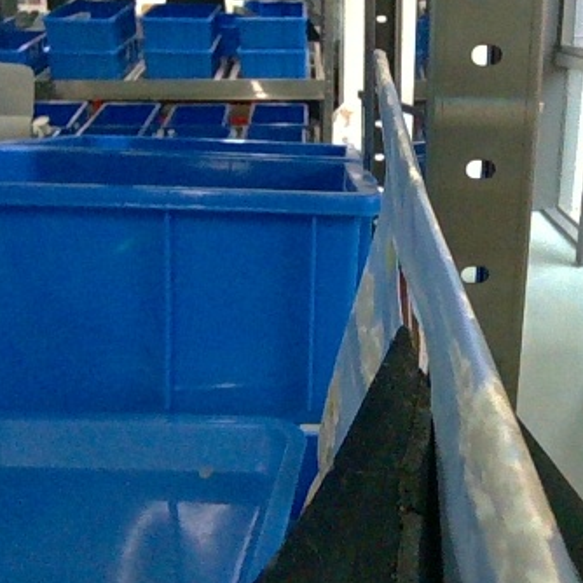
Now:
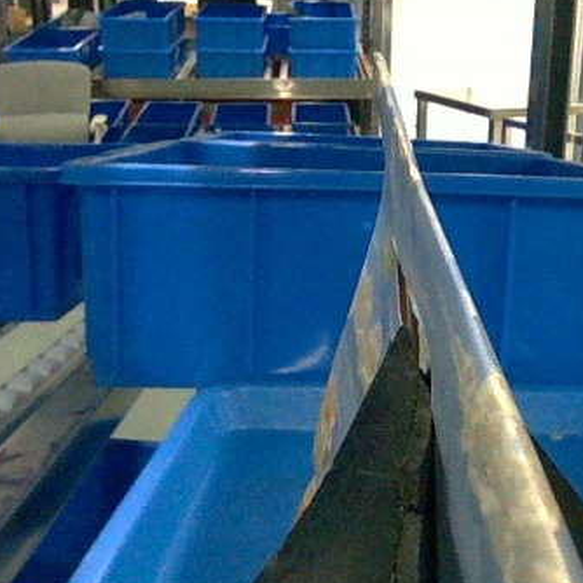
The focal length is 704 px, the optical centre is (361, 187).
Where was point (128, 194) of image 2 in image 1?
out of view
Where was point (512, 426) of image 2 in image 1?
on the gripper
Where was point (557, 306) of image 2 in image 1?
[220, 327]
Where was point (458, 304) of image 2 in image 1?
on the gripper
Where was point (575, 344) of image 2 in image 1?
[243, 369]
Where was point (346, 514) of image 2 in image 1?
on the gripper
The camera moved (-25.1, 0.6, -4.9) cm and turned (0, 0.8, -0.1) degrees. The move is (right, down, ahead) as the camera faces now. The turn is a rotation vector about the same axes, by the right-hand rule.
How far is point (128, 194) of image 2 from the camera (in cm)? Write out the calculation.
Match in image 1: out of view, so can't triangulate
Estimated depth ~ 50.0 cm
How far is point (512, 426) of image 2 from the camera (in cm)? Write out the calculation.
Match in image 1: it moves with the camera, so can't triangulate
Estimated depth ~ 7.3 cm
